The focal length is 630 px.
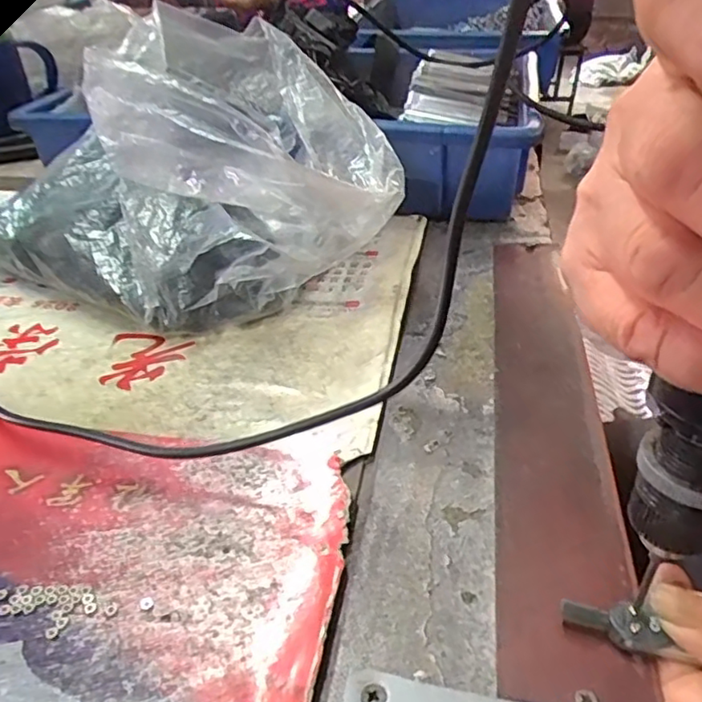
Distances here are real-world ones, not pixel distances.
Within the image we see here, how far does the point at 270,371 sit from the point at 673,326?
23.6 centimetres

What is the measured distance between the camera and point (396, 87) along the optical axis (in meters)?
0.673

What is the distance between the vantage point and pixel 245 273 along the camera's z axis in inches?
13.52

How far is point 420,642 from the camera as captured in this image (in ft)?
0.720

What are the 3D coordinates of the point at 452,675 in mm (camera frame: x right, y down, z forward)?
(33, 107, 210)

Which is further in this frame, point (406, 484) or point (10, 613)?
point (406, 484)

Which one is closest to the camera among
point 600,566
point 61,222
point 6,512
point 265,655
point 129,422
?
point 265,655

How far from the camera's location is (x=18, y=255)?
409 millimetres

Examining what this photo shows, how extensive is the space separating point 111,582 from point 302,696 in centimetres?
8.8

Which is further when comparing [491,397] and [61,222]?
[61,222]

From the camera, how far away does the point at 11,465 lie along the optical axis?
0.960 ft

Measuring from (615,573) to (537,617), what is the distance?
3.6 cm

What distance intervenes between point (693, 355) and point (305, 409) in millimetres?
205

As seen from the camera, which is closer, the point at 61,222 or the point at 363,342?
the point at 363,342

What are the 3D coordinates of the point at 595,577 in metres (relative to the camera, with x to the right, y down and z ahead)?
(0.090, 0.083, 0.234)

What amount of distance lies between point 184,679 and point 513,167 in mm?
385

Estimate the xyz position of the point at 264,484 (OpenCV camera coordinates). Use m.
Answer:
(-0.038, 0.058, 0.275)

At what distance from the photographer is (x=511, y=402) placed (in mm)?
317

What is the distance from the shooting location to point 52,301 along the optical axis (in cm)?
40.7

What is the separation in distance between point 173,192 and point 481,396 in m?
0.216

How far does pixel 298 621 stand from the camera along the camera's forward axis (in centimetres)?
22.2

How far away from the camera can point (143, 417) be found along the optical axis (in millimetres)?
314

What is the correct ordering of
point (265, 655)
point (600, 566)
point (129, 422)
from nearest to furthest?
point (265, 655), point (600, 566), point (129, 422)
